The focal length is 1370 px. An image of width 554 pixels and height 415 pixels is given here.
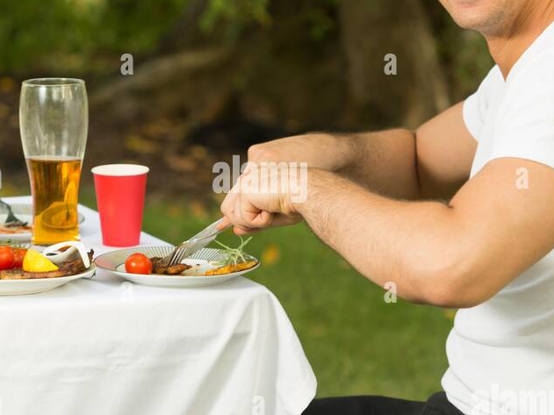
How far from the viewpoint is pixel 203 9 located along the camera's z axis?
973 centimetres

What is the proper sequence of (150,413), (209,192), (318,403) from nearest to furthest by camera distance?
(150,413)
(318,403)
(209,192)

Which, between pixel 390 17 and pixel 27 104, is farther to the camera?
pixel 390 17

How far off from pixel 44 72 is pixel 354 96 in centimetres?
310

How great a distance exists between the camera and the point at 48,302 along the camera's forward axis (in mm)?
2254

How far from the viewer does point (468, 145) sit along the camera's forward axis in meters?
3.09

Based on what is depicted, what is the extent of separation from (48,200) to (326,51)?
7.08 metres

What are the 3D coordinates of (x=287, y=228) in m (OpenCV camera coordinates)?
(0.06, 0.13, 8.23)

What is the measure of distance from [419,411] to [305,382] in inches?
14.1

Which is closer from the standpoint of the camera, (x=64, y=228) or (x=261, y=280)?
(x=64, y=228)

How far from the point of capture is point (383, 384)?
5.43 meters

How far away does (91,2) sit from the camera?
12.1 metres

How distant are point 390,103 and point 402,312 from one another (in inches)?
105

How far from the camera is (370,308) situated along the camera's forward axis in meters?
6.54

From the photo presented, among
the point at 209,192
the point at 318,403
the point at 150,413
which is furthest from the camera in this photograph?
the point at 209,192

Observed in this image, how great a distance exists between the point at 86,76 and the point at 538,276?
343 inches

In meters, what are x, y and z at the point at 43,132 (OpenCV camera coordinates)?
(-0.46, -0.15, 2.72)

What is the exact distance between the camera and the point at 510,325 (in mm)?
2355

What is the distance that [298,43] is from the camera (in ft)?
31.7

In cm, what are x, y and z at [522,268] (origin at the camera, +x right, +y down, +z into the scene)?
(37, 9, 206)

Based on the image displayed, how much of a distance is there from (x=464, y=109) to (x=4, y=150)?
254 inches

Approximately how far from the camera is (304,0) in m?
9.63

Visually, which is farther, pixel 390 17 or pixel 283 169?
pixel 390 17
